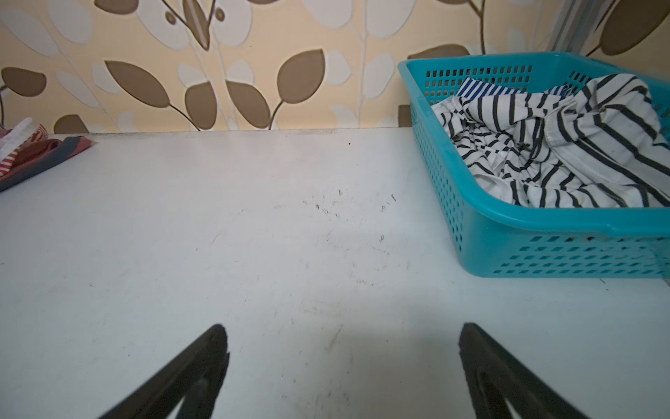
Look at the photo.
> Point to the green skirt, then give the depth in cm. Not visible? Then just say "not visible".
not visible
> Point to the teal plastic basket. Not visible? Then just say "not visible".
(x=507, y=214)
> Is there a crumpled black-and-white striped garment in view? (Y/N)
Y.
